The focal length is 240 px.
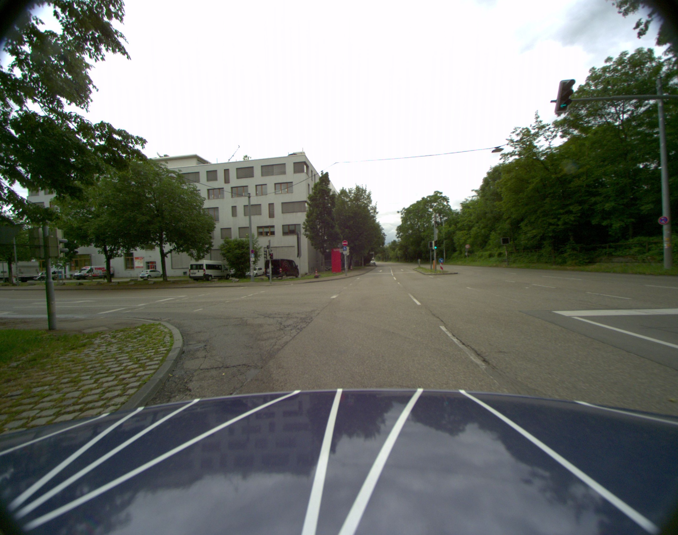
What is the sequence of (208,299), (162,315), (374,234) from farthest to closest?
(374,234) → (208,299) → (162,315)

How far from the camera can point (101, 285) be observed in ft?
90.7

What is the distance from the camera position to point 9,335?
711 cm

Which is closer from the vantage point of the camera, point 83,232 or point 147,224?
point 147,224

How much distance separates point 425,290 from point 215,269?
25.6 metres

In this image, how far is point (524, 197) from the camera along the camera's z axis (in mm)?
19803

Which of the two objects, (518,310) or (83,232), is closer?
(518,310)

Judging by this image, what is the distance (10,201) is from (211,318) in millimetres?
5518

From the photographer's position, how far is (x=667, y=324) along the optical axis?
4.88 meters

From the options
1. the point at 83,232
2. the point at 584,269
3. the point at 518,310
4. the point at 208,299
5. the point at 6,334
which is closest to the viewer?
the point at 518,310

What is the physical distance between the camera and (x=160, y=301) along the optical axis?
48.0 ft

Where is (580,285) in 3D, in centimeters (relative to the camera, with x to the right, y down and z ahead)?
(1109, 70, 1098)

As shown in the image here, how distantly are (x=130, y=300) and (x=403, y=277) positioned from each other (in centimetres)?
2078

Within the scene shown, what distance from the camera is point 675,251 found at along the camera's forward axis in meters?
13.0

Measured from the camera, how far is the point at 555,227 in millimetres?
18373

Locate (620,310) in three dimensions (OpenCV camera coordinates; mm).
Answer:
(7207, 1044, 6132)

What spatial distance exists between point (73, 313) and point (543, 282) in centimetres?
2449

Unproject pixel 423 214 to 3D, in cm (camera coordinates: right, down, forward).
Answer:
(2375, -1593, 6813)

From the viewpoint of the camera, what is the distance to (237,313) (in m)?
9.34

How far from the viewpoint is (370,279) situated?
20.8 meters

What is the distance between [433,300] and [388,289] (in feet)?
14.9

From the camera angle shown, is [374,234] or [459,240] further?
[459,240]

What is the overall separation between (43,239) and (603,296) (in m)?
18.2
